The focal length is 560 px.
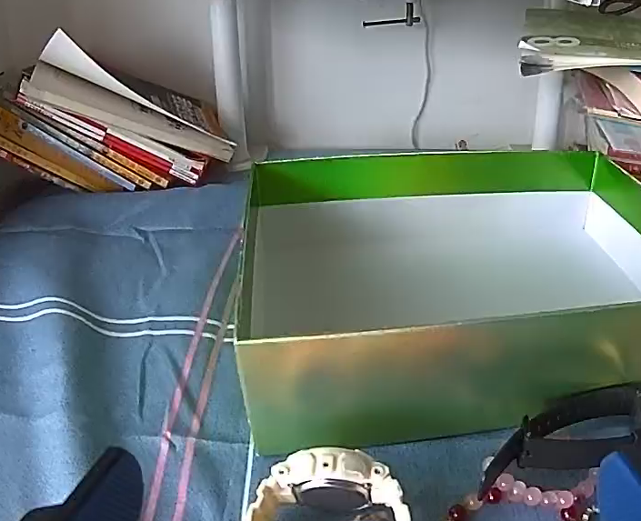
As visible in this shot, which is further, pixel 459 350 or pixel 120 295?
pixel 120 295

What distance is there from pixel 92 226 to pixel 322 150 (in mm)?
296

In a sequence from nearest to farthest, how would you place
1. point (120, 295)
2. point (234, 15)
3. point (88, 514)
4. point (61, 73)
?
point (88, 514), point (120, 295), point (61, 73), point (234, 15)

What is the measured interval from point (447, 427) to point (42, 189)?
20.14 inches

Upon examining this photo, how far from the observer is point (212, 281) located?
399 mm

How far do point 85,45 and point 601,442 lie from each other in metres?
0.677

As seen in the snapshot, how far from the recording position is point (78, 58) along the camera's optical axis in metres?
0.451

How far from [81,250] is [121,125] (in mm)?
125

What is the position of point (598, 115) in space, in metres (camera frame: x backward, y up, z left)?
(-0.433, 0.130, -0.239)

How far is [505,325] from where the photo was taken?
0.227 meters

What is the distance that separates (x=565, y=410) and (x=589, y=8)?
1.457 feet

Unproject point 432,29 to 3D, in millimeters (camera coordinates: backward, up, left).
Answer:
(-596, 267, -124)

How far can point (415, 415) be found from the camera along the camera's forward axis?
0.828ft

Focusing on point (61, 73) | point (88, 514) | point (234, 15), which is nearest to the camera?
point (88, 514)

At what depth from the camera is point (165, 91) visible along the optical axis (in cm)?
61.0

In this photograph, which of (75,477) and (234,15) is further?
(234,15)

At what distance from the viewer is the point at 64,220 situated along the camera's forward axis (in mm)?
502

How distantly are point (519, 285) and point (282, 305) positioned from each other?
0.542 ft

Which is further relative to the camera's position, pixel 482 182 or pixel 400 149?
pixel 400 149

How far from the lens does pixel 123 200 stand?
0.517 m

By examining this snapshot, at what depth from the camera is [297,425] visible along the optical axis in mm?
250

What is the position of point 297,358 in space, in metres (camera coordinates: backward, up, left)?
(-0.228, -0.040, 0.010)

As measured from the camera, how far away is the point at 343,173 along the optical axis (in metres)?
0.402
